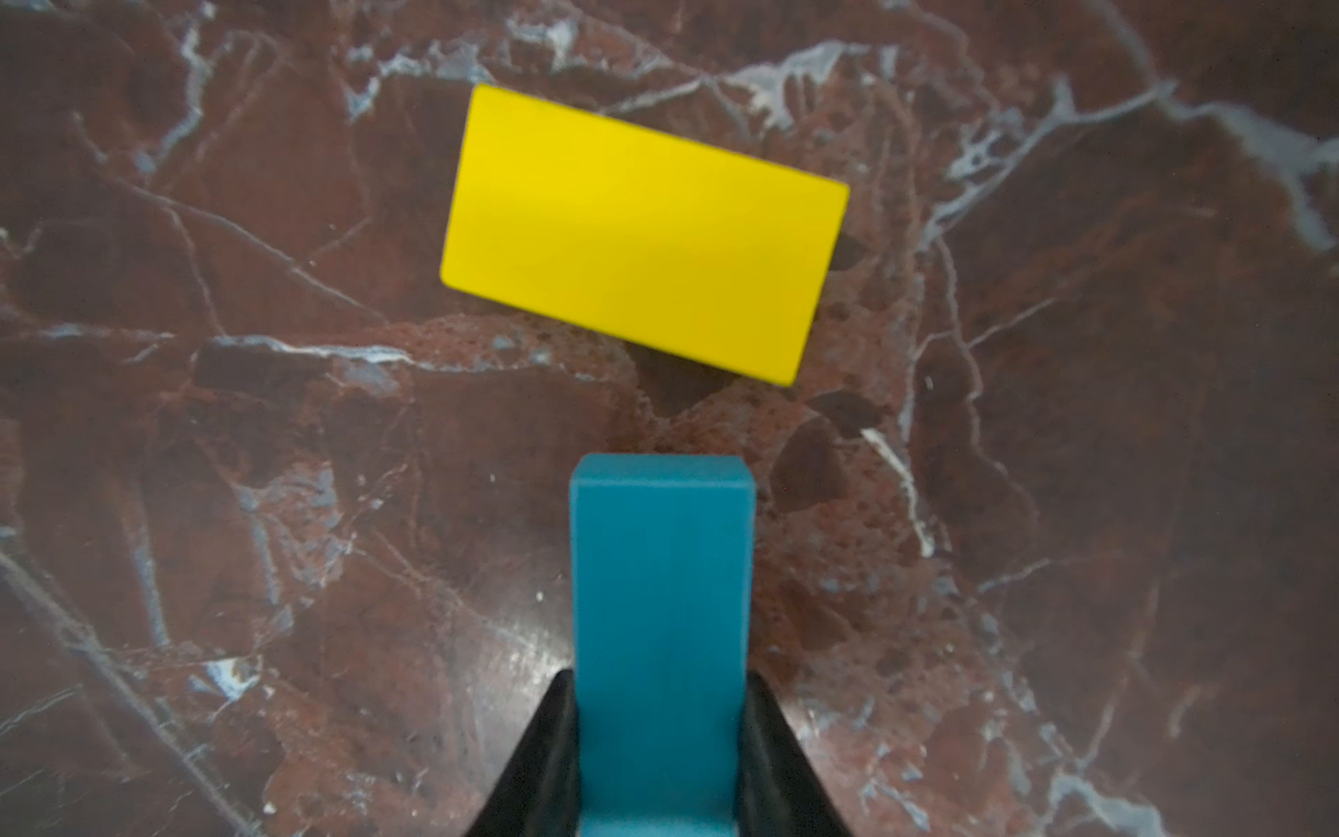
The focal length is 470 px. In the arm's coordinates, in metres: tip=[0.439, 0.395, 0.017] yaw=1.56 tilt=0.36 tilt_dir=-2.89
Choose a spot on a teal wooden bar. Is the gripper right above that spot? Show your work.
Teal wooden bar: pixel (659, 579)
Spot straight below the gripper: (660, 686)
Error right in the picture ≈ 0.001 m
Error up in the picture ≈ 0.028 m
Picture right, in the arm's axes = (cos(yaw), sin(yaw)) = (cos(1.56), sin(1.56)) = (0.011, 1.000)
Picture up, in the arm's axes = (-sin(yaw), cos(yaw)) = (-1.000, 0.011)
Move = error right × picture right + error up × picture up = 0.001 × (0.011, 1.000) + 0.028 × (-1.000, 0.011) = (-0.028, 0.001) m
New position = tip + move = (0.439, 0.395) + (-0.028, 0.001) = (0.411, 0.396) m
Distance to move = √((-0.028)² + 0.001²) = 0.028 m
Lined up (within 0.02 m)? 0.028 ≥ 0.02, so no
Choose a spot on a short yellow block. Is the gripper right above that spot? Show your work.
Short yellow block: pixel (642, 231)
Spot straight below the gripper: (660, 686)
Error right in the picture ≈ -0.003 m
Error up in the picture ≈ 0.079 m
Picture right, in the arm's axes = (cos(yaw), sin(yaw)) = (cos(1.56), sin(1.56)) = (0.011, 1.000)
Picture up, in the arm's axes = (-sin(yaw), cos(yaw)) = (-1.000, 0.011)
Move = error right × picture right + error up × picture up = -0.003 × (0.011, 1.000) + 0.079 × (-1.000, 0.011) = (-0.079, -0.002) m
New position = tip + move = (0.439, 0.395) + (-0.079, -0.002) = (0.360, 0.393) m
Distance to move = √((-0.079)² + (-0.002)²) = 0.079 m
Lined up (within 0.02 m)? 0.079 ≥ 0.02, so no
